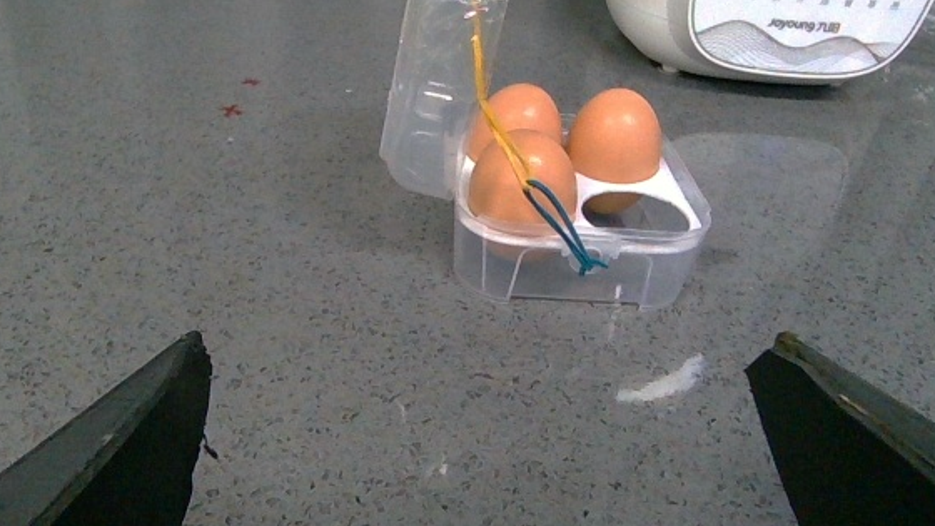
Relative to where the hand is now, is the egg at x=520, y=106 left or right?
right

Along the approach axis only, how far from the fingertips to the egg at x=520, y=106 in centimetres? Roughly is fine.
19 centimetres

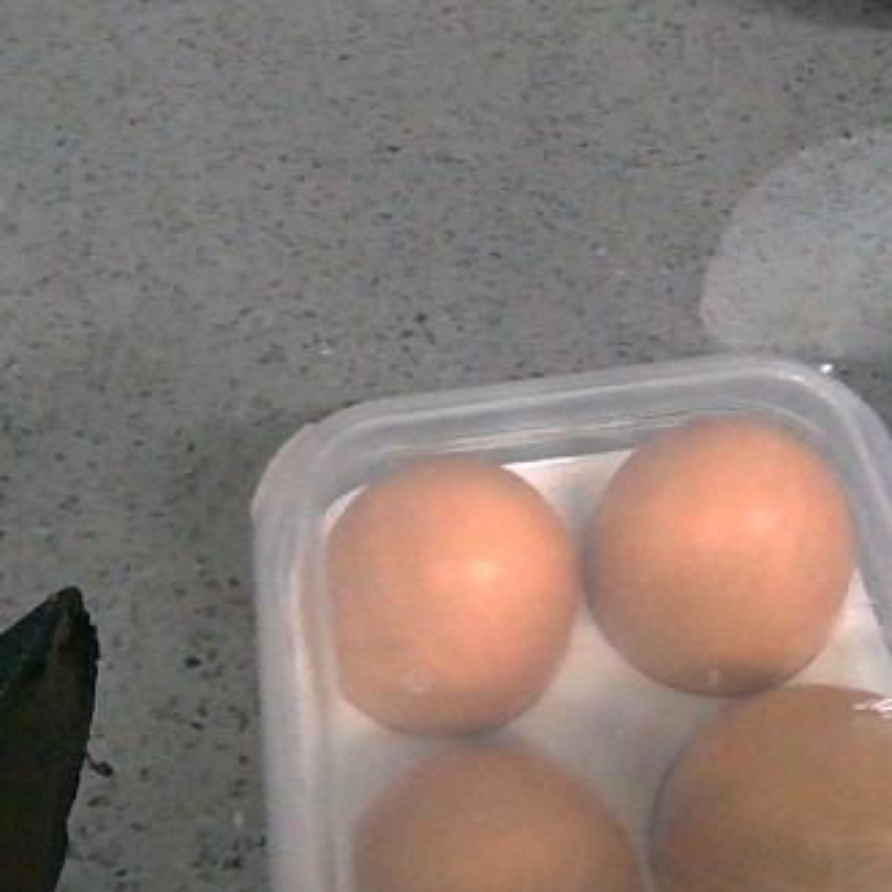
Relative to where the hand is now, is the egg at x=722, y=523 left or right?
right

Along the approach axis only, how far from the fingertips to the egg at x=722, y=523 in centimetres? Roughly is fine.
5 centimetres

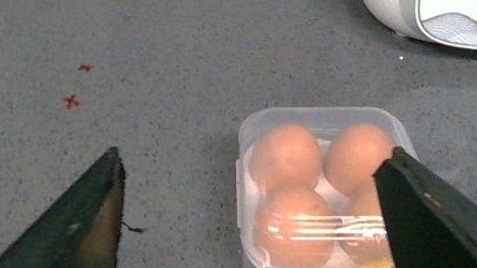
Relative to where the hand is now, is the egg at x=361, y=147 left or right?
right

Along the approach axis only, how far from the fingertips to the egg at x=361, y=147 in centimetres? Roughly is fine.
14 centimetres

